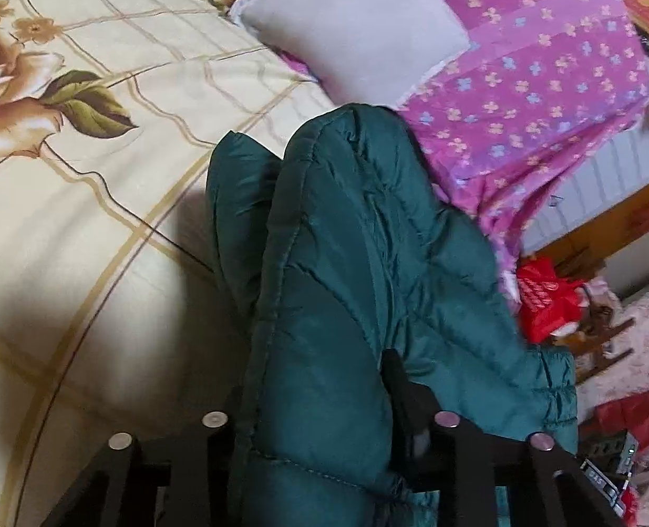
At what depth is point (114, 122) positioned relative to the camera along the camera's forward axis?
166 millimetres

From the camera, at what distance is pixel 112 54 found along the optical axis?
0.185 m

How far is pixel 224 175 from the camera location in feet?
0.475

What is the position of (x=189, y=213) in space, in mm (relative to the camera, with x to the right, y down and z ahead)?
(-83, -32, 186)

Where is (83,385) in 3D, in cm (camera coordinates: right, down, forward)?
(-10.1, 4.9, 10.0)

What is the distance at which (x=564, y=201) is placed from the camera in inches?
41.53

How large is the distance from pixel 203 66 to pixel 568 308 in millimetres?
1459

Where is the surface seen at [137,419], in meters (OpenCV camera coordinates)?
(-0.081, 0.066, 0.111)

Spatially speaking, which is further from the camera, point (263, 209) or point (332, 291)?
point (263, 209)

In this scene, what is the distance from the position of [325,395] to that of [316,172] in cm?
8.5

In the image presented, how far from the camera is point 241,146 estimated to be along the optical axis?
15.6 centimetres

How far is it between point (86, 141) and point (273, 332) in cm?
17.2

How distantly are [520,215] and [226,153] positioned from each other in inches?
40.06

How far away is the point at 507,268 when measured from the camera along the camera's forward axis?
966 millimetres

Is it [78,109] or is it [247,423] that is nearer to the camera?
[247,423]

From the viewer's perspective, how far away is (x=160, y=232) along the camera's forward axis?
16.5cm

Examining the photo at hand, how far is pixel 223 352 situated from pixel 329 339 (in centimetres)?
9.5

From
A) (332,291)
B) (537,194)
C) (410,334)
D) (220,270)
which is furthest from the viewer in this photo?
(537,194)

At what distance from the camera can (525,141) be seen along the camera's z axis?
78.5 cm

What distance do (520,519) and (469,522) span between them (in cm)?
2.5

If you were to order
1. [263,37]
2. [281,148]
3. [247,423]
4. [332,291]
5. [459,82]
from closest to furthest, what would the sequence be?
[247,423]
[332,291]
[281,148]
[263,37]
[459,82]

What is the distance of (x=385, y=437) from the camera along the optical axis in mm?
82
